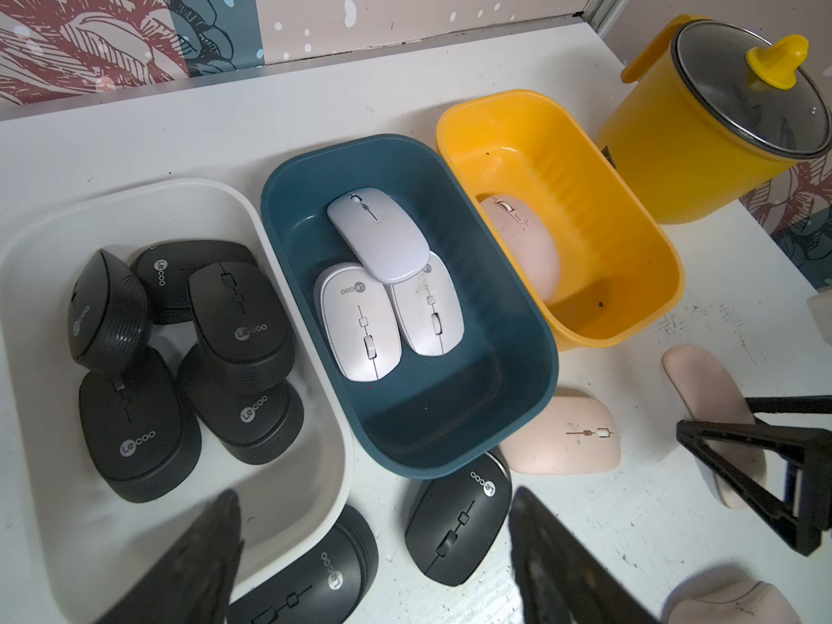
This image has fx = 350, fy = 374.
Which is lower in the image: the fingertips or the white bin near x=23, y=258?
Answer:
the fingertips
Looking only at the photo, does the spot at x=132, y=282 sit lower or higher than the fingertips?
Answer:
higher
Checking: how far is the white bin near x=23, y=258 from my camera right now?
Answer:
224 mm
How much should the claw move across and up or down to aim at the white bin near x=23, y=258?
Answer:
225 mm left, 12 mm up
